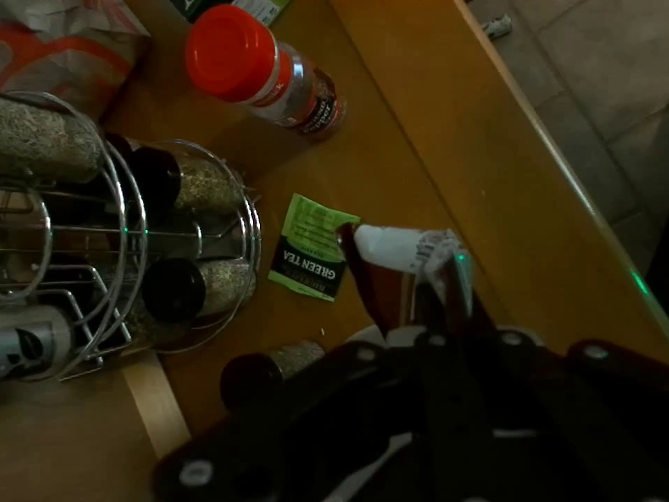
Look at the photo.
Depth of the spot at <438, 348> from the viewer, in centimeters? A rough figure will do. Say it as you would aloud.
Twelve centimetres
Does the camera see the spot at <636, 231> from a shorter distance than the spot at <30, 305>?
No
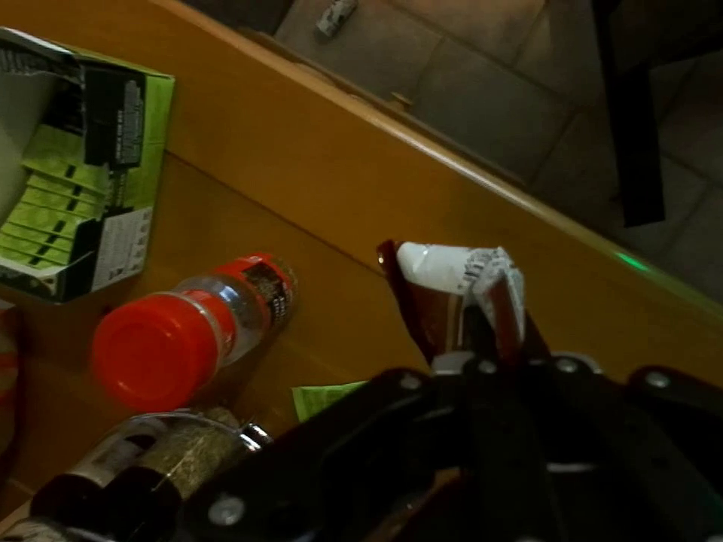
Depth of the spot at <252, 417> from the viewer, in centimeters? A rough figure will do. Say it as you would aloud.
Forty centimetres
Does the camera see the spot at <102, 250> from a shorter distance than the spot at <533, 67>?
Yes
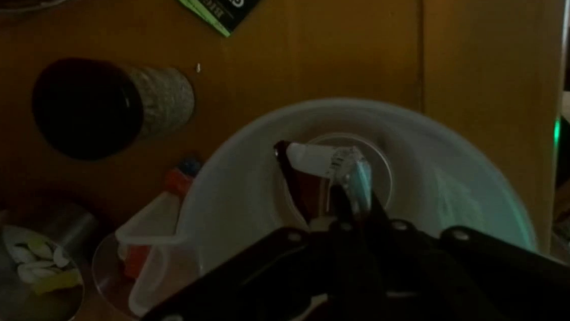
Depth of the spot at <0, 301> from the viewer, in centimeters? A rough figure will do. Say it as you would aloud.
Twenty-seven centimetres
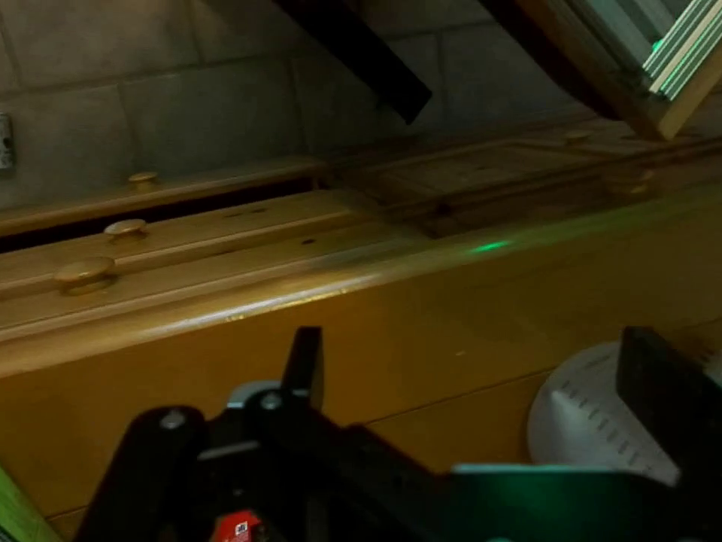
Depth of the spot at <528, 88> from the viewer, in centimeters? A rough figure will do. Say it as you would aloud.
One hundred twenty-one centimetres
